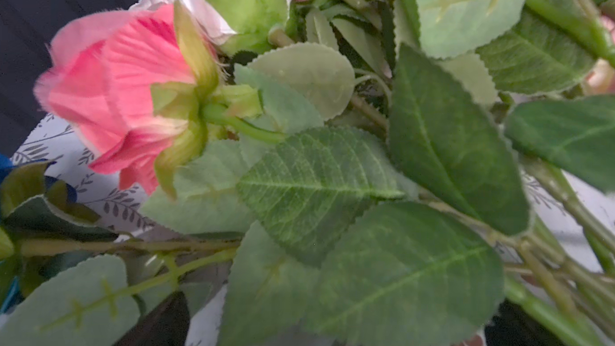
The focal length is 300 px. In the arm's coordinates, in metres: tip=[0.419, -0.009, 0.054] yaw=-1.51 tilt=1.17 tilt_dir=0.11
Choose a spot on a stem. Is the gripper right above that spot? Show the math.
Stem: at (34, 246)
Spot straight below the gripper: (345, 332)
Error right in the image ≈ -0.128 m
Error up in the image ≈ 0.029 m
Image right, in the arm's axes = (cos(yaw), sin(yaw)) = (cos(-1.51), sin(-1.51)) = (0.061, -0.998)
Image up, in the arm's axes = (-sin(yaw), cos(yaw)) = (0.998, 0.061)
Move = error right × image right + error up × image up = -0.128 × (0.061, -0.998) + 0.029 × (0.998, 0.061) = (0.021, 0.130) m
Goal = tip + move = (0.419, -0.009) + (0.021, 0.130) = (0.440, 0.121) m
Length of the move = √(0.021² + 0.130²) = 0.132 m
Lined up (within 0.02 m)? 0.132 ≥ 0.02, so no
